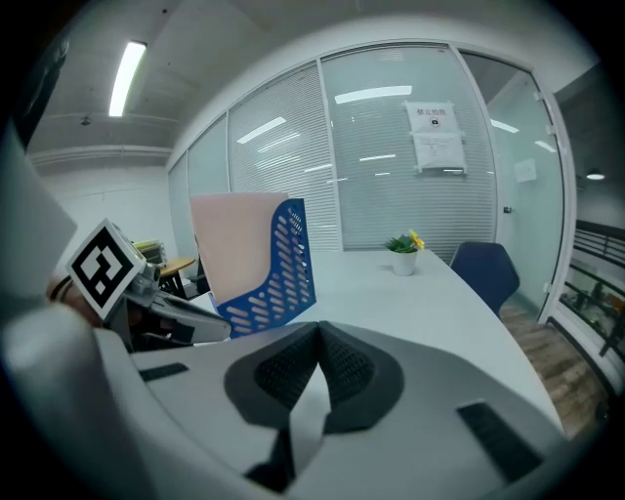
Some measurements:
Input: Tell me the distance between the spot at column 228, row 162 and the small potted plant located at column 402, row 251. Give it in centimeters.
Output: 170.7 centimeters
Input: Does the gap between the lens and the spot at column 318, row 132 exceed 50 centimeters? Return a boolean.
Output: True
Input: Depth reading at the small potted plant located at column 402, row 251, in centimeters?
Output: About 51.3 centimeters from the camera.
